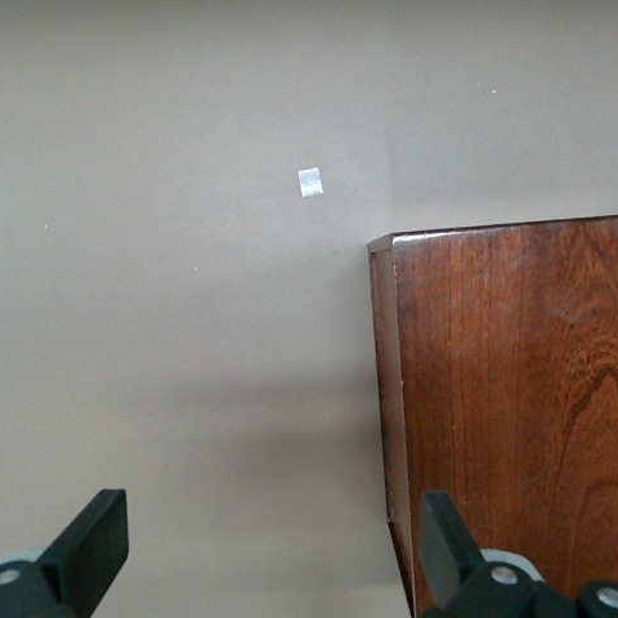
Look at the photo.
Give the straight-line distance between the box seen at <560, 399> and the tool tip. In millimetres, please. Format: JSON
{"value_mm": 294}
